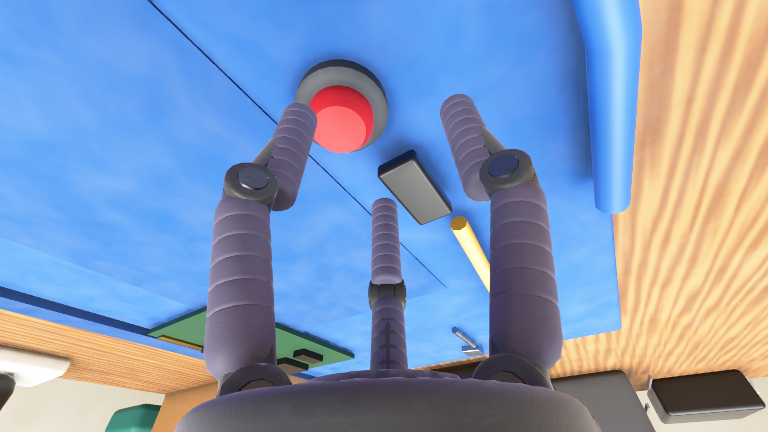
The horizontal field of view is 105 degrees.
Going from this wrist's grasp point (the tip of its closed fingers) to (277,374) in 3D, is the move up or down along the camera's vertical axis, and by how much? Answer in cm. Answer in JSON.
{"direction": "down", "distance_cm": 5.3}

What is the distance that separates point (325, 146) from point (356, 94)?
0.032 metres

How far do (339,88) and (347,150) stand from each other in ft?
0.105

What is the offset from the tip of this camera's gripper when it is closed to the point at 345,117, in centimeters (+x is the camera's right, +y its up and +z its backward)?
(-1.8, 2.7, -2.1)

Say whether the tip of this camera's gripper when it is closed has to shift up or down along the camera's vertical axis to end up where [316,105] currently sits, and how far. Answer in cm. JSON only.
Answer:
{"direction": "up", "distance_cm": 3.3}

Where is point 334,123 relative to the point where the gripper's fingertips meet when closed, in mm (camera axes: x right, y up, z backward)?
(-24, 25, -23)

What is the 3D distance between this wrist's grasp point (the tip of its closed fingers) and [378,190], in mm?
95

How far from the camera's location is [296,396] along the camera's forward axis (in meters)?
0.037

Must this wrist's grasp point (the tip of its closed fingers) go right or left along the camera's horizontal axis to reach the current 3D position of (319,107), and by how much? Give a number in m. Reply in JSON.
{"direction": "left", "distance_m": 0.031}

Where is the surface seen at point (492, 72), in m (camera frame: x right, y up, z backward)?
(0.058, 0.077, -0.158)

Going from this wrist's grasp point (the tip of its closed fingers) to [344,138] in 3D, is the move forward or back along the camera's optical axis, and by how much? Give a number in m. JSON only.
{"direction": "forward", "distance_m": 0.030}

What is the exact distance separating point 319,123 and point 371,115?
0.027 meters

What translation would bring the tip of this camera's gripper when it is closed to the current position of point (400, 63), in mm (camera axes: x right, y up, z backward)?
(10, 57, -26)

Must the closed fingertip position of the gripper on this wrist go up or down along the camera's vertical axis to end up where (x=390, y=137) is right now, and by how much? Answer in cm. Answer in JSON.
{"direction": "up", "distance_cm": 2.8}

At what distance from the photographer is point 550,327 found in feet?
0.185

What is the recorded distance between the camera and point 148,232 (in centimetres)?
25.2

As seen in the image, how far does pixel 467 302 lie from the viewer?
0.373m

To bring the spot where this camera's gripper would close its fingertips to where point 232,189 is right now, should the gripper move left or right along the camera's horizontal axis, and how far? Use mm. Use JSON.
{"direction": "left", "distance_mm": 38}

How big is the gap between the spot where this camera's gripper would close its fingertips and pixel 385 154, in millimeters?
72

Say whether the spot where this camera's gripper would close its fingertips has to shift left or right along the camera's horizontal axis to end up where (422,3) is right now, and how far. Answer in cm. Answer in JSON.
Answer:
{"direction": "right", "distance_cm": 1.9}
